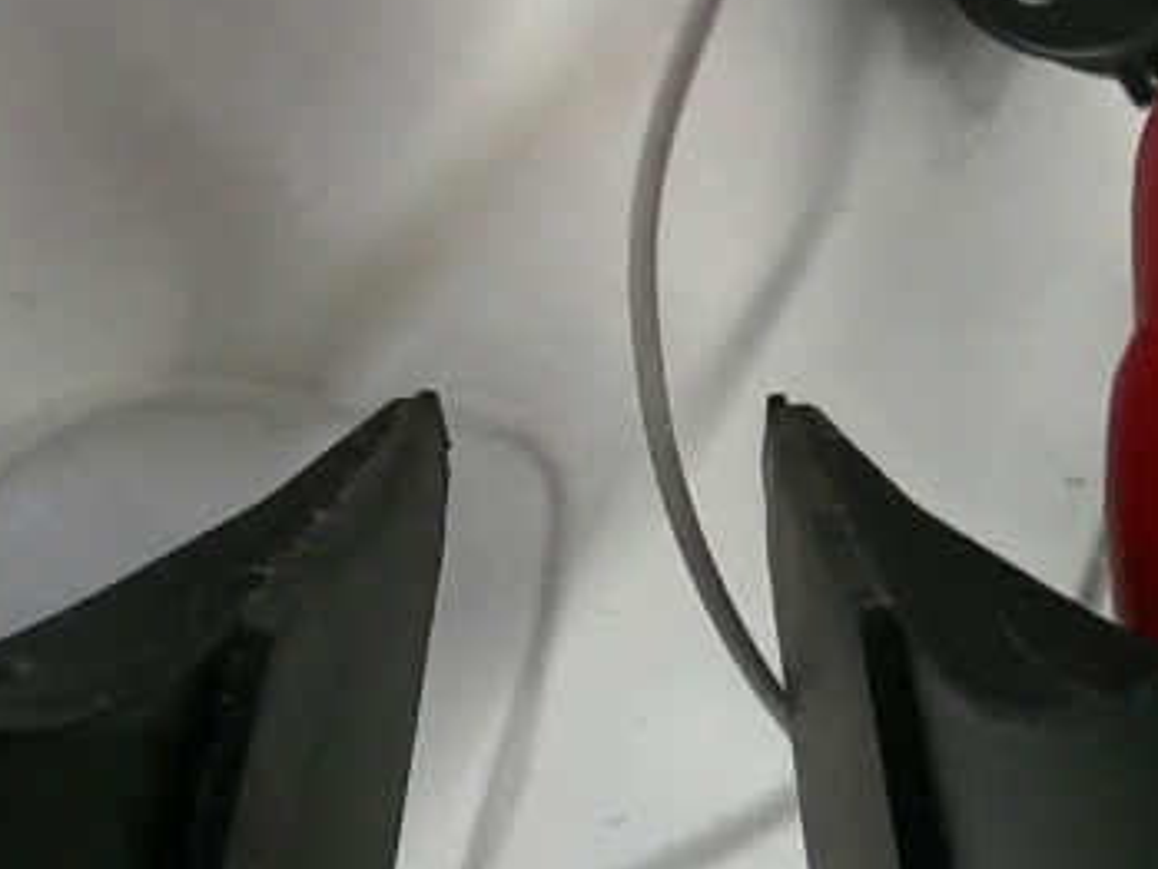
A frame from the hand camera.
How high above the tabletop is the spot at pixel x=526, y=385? 0.0 centimeters
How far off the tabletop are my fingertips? 5.4 centimeters
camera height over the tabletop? 14.7 centimeters
